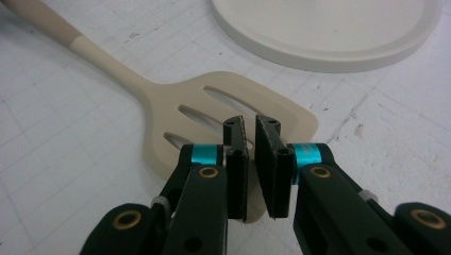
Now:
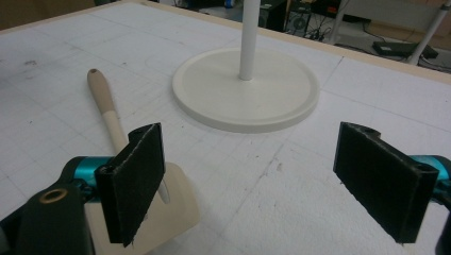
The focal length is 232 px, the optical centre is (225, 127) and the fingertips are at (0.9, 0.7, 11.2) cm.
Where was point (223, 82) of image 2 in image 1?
out of view
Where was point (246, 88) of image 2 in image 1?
[318, 2]
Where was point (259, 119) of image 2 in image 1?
[335, 52]
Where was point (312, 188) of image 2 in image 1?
[408, 170]
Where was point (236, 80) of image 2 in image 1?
out of view
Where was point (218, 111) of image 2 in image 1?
[274, 34]
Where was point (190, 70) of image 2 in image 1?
out of view
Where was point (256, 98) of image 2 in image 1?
[333, 18]
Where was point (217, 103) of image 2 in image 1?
[273, 22]
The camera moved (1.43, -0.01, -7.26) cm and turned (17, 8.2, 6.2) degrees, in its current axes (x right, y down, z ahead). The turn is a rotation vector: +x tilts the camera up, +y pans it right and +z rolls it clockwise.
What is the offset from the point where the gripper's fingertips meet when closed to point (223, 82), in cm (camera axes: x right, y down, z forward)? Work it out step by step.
Same point in image 1: out of view, so can't triangulate
Depth by eye ≈ 32.4 cm
Right of the camera = (x - centre x) · depth / focal length = (223 - 225) · 32.4 / 232 = -0.3 cm
Down from the camera = (y - centre y) · depth / focal length = (82 - 127) · 32.4 / 232 = -6.3 cm
From the fingertips = (right, down, depth) - fingertips = (-0.3, -6.3, 32.4) - (0.9, 0.7, 11.2) = (-1.2, -7.0, 21.2) cm
Between the fingers? no
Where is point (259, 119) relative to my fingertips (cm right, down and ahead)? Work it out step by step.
Same point in image 1: (335, 52)
Lens distortion: small
Without the rotation = (335, 52) rotated by (-17, -8.2, -6.2) degrees = (288, 117)
Shift in x = 288 - 259 = 29 px
Pixels from centre = 288 - 225 = 63 px
Depth = (focal length · move right - pixels from centre · move ahead) / shift = (232 · 1.43 - 63 · (-7.26)) / 29 = (331.76 - (-457.38)) / 29 = 789.14 / 29 = 27.2 cm
Right of the camera = (x - centre x) · depth / focal length = (259 - 225) · 27.2 / 232 = 4.0 cm
Down from the camera = (y - centre y) · depth / focal length = (119 - 127) · 27.2 / 232 = -0.9 cm
From the fingertips = (right, down, depth) - fingertips = (4.0, -0.9, 27.2) - (0.9, 0.7, 11.2) = (3.1, -1.6, 16.0) cm
Between the fingers? no
